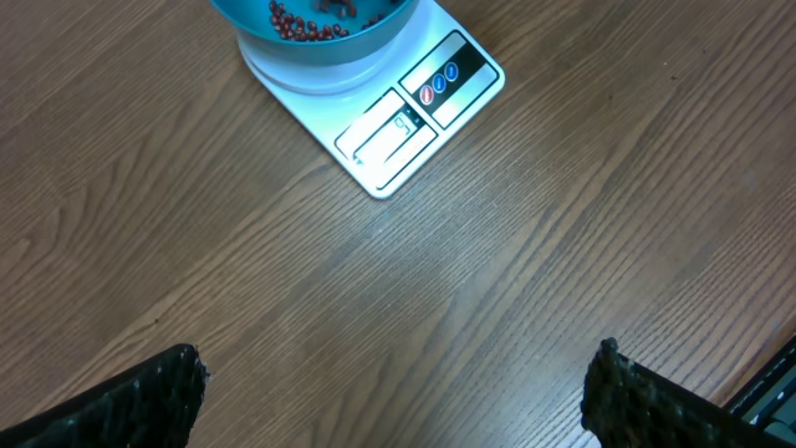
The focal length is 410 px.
Say whether the scale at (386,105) is less than 200 mm from the pincer tips.
[A] Yes
[B] No
[B]
